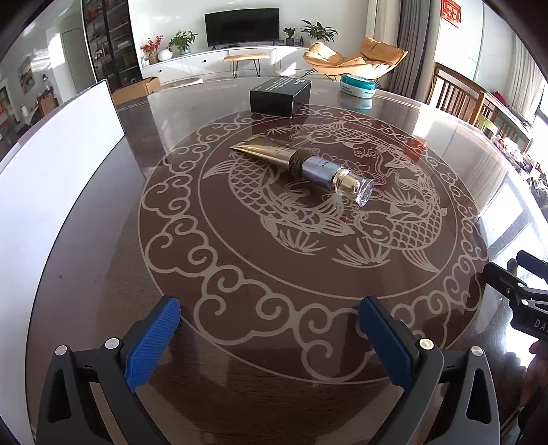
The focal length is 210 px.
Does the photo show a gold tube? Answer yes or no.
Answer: Yes.
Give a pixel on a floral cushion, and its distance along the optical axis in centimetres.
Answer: Floral cushion not visible.
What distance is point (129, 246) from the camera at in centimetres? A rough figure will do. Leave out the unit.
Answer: 14
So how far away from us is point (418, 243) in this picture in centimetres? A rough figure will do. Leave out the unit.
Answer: 15
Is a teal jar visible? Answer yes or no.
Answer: Yes.
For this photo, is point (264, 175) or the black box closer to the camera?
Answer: point (264, 175)
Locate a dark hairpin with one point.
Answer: Not in frame.
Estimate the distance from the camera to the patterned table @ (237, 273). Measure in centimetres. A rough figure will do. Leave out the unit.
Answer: 13
